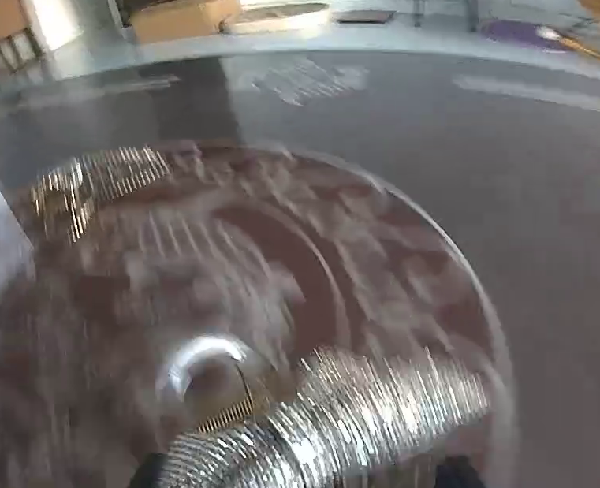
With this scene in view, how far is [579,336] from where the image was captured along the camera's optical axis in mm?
165

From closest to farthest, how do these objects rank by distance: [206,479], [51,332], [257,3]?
[206,479], [51,332], [257,3]

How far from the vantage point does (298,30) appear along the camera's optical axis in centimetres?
240.1

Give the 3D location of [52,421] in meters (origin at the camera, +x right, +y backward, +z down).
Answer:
(-0.103, -0.172, 0.069)

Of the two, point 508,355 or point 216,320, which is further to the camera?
point 216,320

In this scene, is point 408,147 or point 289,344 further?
point 408,147

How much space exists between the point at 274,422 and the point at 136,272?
0.14 meters

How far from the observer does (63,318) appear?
0.22 m

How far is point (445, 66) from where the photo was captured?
38.9 centimetres

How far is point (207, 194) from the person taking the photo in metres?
0.28

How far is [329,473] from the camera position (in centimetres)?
12.2

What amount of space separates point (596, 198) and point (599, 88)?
178mm

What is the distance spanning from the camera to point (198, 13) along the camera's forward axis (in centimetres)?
253.0

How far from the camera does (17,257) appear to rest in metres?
0.27

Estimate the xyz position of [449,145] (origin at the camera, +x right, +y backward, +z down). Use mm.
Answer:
(89, -282, -62)

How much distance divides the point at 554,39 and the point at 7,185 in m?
2.03

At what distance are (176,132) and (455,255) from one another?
0.24 m

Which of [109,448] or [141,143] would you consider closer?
[109,448]

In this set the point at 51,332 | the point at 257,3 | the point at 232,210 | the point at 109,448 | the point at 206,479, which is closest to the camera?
the point at 206,479

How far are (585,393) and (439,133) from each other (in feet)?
0.63

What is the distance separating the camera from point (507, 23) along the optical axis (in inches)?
83.92

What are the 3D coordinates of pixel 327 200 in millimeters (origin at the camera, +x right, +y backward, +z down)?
(14, -253, -23)

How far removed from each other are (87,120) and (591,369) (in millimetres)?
452
